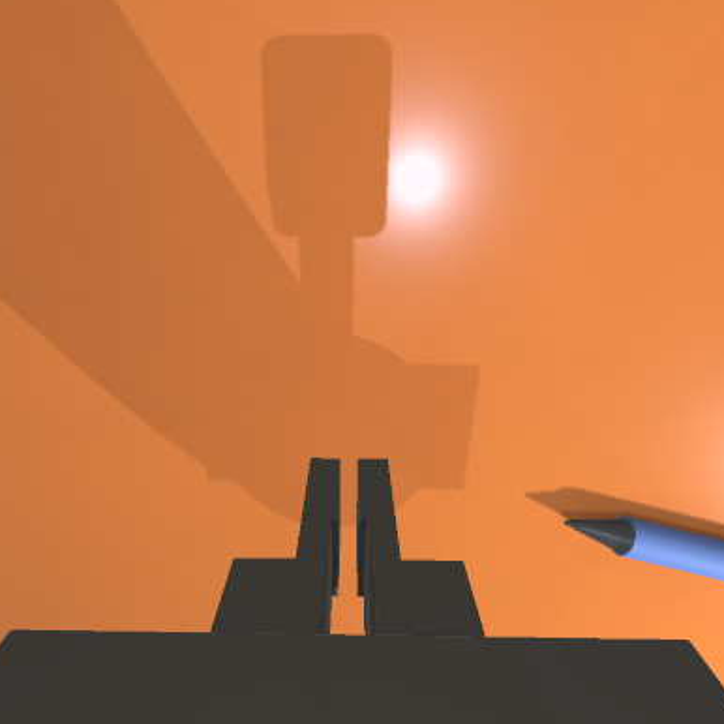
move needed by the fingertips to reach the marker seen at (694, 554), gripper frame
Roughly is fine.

To touch the marker seen at (694, 554), the robot must shift its gripper 0.14 meters right, 0.06 meters down and 0.04 meters forward.

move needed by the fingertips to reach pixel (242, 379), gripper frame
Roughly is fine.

To touch pixel (242, 379), the robot must shift its gripper 0.04 meters left, 0.00 meters up and 0.07 meters forward.

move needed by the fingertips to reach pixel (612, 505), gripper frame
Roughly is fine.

To touch pixel (612, 505), the robot must shift its gripper 0.11 meters right, 0.05 meters down and 0.06 meters forward.

